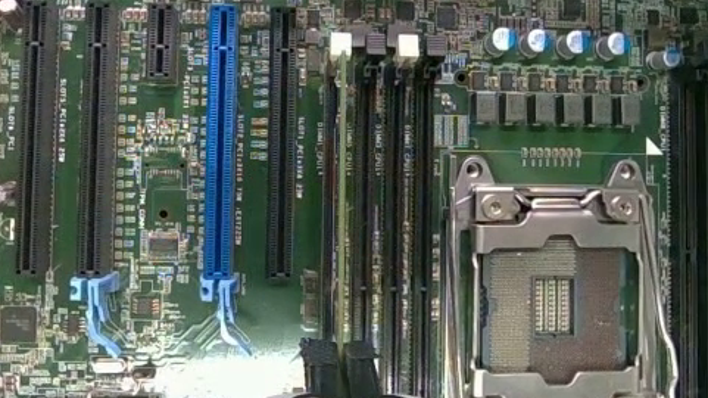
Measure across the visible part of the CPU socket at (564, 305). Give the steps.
True size ≈ 7.9 cm
Edges: (443, 302), (662, 308)
Size in the image = √((662 - 443)² + (308 - 302)²) = 219 px
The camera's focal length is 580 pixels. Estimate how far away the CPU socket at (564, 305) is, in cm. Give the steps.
Depth = focal length · true size / size in the image = 580 · 7.9 / 219 = 20.9 cm
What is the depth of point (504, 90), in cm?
20.6
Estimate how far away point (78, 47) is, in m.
0.199
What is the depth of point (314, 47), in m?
0.203
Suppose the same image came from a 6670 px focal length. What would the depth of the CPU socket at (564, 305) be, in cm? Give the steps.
Depth = focal length · true size / size in the image = 6670 · 7.9 / 219 = 240.6 cm
